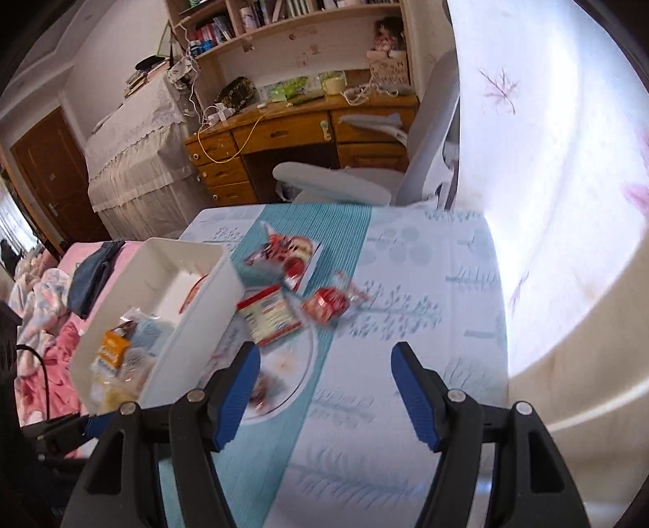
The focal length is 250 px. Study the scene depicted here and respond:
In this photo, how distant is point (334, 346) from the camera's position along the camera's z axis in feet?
0.966

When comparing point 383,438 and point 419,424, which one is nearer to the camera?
point 419,424

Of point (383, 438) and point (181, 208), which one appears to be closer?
point (383, 438)

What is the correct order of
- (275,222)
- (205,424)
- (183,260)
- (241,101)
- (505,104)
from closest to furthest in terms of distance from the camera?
(205,424)
(505,104)
(183,260)
(275,222)
(241,101)

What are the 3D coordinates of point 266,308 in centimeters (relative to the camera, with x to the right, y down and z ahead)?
(-8.0, 6.0, 33.2)

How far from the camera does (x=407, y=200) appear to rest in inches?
20.45

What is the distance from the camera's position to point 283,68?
117.8 cm

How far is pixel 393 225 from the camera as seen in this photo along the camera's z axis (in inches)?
16.22

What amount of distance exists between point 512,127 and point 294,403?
0.445 metres

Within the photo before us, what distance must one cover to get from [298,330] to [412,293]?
0.161 m

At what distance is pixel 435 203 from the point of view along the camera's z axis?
526 mm

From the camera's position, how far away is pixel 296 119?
3.086 ft

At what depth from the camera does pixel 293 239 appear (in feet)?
1.154

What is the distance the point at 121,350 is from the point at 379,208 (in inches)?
19.15

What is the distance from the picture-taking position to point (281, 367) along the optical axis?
0.943 feet

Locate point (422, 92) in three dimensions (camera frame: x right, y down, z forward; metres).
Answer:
(0.371, -0.664, 0.740)

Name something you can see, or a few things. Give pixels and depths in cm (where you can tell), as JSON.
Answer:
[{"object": "small red pack", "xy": [327, 305], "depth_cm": 30.0}, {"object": "grey office chair", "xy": [424, 155], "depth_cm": 42.8}, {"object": "bright curtain", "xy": [549, 162]}, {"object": "wooden desk", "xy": [304, 133], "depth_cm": 98.7}, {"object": "white bin", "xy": [206, 309], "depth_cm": 29.0}]

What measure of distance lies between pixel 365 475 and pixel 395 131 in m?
0.980
